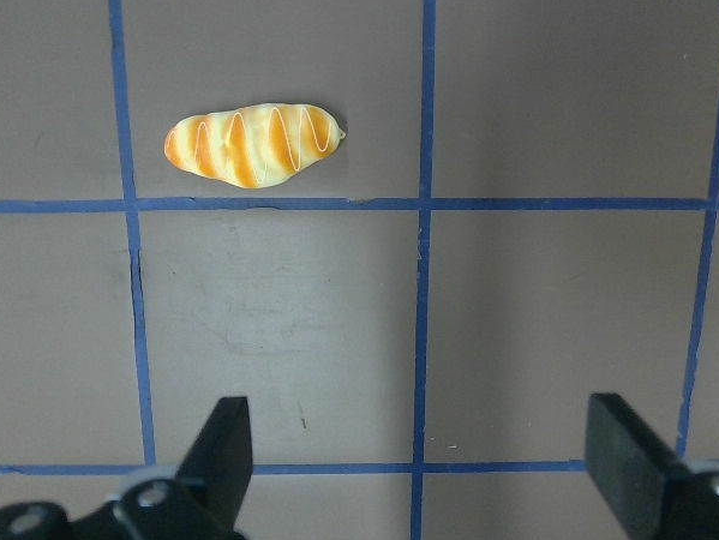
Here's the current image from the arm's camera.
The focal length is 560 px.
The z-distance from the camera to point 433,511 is 0.516 m.
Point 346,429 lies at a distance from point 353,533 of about 0.106 m.
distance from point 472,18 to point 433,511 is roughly 0.426 m
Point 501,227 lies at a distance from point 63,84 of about 0.363 m.
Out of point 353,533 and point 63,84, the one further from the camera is point 353,533.
